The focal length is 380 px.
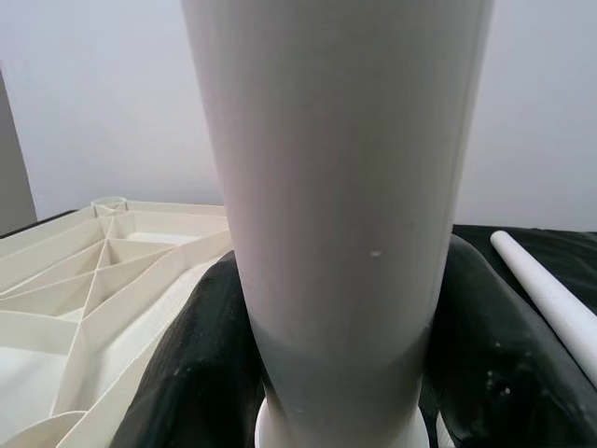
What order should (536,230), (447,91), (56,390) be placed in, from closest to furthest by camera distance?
(447,91)
(56,390)
(536,230)

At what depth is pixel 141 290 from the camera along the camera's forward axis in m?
0.384

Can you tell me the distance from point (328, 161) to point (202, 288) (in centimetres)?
3.1

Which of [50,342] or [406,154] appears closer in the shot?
[406,154]

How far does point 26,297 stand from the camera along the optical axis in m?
0.333

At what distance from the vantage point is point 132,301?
37.1 centimetres

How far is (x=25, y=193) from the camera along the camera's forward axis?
2.292ft

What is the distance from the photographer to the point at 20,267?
43.0cm

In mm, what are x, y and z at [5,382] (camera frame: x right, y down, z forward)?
(-201, 111, 257)

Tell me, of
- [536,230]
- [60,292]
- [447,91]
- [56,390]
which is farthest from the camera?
[536,230]

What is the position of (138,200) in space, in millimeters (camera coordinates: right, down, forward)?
(-278, -33, 646)

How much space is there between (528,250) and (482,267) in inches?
20.09

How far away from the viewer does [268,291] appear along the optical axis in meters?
0.056

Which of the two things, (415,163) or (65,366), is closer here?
(415,163)

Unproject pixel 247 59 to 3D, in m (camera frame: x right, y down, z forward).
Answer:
(-0.007, -0.022, 0.052)

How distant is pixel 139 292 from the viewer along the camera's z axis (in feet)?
1.250

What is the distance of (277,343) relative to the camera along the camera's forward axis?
6.0 centimetres

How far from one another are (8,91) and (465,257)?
2.735 feet

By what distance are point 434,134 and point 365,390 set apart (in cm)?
4.2

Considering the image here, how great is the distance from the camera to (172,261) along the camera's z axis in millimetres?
426

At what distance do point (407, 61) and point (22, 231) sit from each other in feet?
1.862

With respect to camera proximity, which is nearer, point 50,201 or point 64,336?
point 64,336

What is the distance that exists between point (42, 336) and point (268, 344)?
1.058ft
